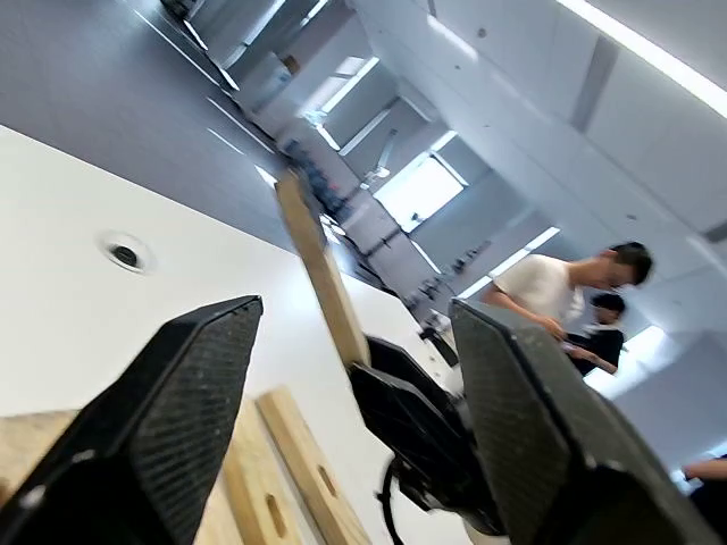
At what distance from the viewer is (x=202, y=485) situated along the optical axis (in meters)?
0.07

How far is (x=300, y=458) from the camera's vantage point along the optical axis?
32.4 cm

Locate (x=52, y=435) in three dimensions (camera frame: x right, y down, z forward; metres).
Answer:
(-0.156, 0.073, 0.172)

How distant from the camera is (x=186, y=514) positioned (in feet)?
0.21

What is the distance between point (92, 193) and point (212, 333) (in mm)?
402

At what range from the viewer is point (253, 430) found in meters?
0.29

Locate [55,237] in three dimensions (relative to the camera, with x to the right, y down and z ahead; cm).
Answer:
(-25.8, -4.4, 28.9)

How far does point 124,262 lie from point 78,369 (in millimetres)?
135

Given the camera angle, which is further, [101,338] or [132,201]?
[132,201]

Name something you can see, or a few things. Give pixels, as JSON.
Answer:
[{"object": "held leg", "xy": [324, 284]}]

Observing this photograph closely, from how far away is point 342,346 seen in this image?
0.542ft

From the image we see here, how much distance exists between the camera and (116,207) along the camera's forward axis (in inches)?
14.96

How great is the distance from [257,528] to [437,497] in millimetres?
153

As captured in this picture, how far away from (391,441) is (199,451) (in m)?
0.11

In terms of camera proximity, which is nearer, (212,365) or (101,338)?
(212,365)

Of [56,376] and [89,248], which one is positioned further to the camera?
[89,248]

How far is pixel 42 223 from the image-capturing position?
0.29 meters

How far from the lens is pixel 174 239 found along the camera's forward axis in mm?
433
